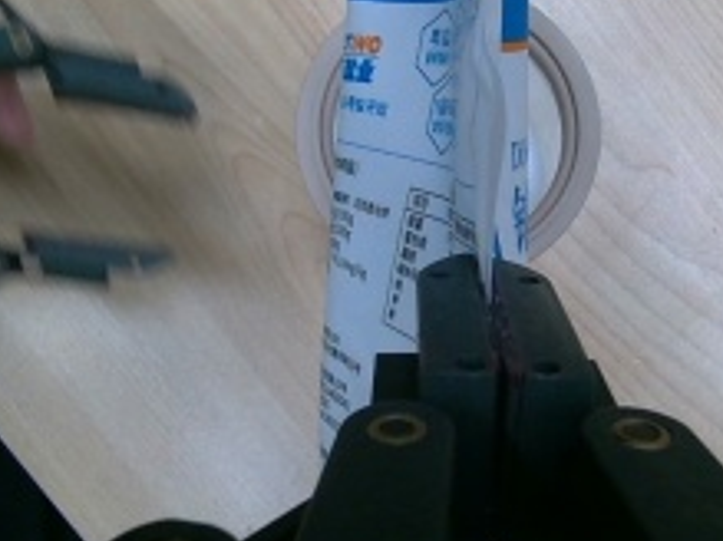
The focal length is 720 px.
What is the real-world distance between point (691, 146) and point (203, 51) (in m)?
0.193

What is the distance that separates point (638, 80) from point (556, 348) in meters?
0.223

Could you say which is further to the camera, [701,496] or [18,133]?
[18,133]

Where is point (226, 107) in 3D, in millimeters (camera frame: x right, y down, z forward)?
(-51, -62, 281)

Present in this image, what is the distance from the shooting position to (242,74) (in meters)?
0.281

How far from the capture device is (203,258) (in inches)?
11.05

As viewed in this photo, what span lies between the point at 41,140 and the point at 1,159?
1.7cm

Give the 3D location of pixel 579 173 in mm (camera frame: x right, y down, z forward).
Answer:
(57, -25, 183)

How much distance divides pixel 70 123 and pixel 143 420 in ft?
0.384

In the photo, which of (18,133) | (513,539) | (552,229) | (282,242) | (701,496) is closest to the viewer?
(701,496)

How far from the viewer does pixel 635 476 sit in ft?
0.211

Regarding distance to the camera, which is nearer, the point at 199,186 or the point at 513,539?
the point at 513,539

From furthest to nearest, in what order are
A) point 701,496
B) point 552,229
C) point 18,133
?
1. point 18,133
2. point 552,229
3. point 701,496

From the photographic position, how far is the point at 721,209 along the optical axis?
0.271m

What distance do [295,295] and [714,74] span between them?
0.185 metres

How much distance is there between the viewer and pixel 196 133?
0.925ft

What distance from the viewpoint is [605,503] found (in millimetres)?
66

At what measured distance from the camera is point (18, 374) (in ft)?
0.929

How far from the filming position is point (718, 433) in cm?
26.9

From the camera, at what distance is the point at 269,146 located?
0.280 meters

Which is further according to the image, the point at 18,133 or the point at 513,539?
the point at 18,133

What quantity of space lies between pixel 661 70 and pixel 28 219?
251 mm

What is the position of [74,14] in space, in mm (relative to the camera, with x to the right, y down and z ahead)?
(-109, -97, 285)
